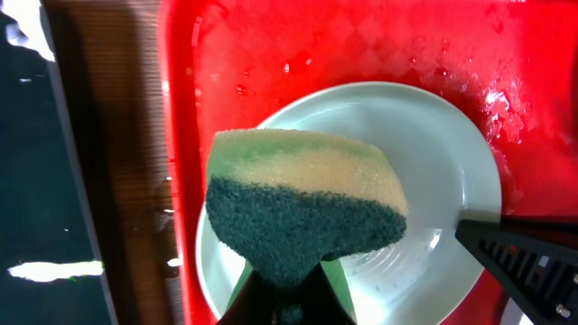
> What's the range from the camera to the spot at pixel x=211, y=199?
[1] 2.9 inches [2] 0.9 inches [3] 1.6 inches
[1]
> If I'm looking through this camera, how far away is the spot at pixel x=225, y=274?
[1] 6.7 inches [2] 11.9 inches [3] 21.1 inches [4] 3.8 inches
[1]
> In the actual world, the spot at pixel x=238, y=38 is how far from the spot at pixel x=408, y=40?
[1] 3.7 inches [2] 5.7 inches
[1]
